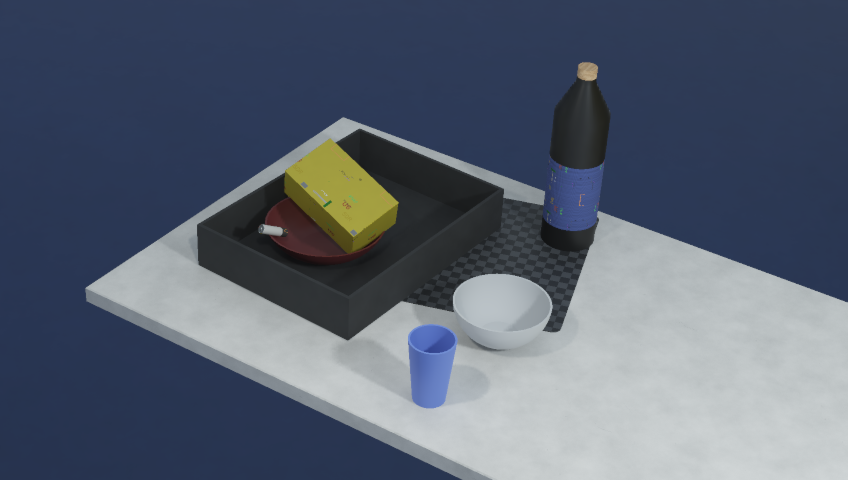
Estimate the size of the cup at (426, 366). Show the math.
Physical size ≈ 11.5 cm
Opposite edges: (419, 405), (435, 324)
Size in pixels = √((435 − 419)² + (405 − 324)²) = 83 px
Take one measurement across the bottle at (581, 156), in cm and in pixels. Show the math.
Physical size ≈ 8.6 cm
Opposite edges: (549, 153), (604, 159)
Size in pixels = √((604 − 549)² + (159 − 153)²) = 55 px
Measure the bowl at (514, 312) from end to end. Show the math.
Physical size ≈ 14.0 cm
Opposite edges: (455, 312), (550, 312)
Size in pixels = 550 − 455 = 95 px
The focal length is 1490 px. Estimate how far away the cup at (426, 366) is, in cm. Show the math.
Depth = focal length × physical size / size in pixels = 1490 × 11.5 / 83 = 206.4 cm
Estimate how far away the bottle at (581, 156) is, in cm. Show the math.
Depth = focal length × physical size / size in pixels = 1490 × 8.6 / 55 = 233.0 cm
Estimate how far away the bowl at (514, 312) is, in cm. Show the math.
Depth = focal length × physical size / size in pixels = 1490 × 14.0 / 95 = 219.6 cm
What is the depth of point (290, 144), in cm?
451.0
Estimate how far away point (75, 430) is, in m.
3.392
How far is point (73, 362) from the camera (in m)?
3.594
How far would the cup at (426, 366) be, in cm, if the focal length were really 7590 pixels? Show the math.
Depth = focal length × physical size / size in pixels = 7590 × 11.5 / 83 = 1051.6 cm
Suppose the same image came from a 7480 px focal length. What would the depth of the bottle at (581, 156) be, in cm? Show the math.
Depth = focal length × physical size / size in pixels = 7480 × 8.6 / 55 = 1169.6 cm
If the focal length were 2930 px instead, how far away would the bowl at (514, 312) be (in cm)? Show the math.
Depth = focal length × physical size / size in pixels = 2930 × 14.0 / 95 = 431.8 cm
